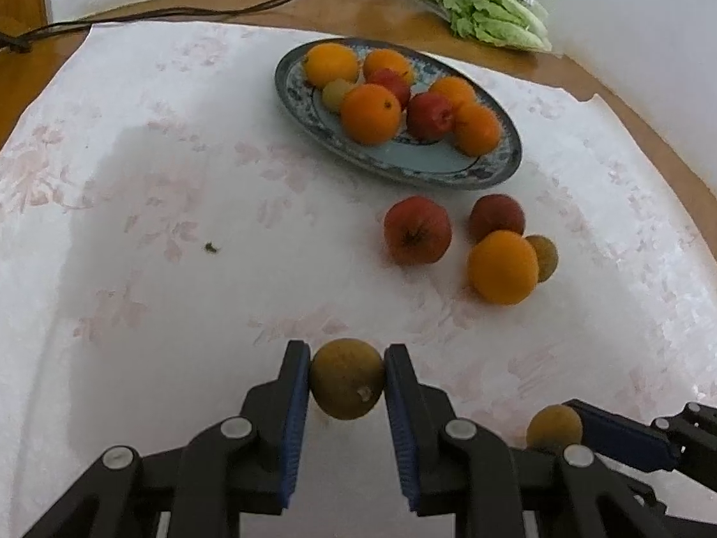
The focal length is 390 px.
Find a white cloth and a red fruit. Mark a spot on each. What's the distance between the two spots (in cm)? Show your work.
White cloth: pixel (83, 319), depth ≈ 12.9 cm
Red fruit: pixel (417, 227), depth ≈ 16.6 cm
Difference in the image plane ≈ 14.0 cm
Depth difference = 16.6 - 12.9 = 3.7 cm
Total distance = √(difference in the image plane² + depth difference²) = √(14.0² + 3.7²) = 14.5 cm
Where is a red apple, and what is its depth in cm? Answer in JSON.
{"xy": [392, 80], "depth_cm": 22.9}
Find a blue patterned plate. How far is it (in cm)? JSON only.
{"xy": [407, 161], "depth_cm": 22.6}
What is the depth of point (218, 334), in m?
0.143
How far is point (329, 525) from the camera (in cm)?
11.0
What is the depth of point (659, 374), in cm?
18.3
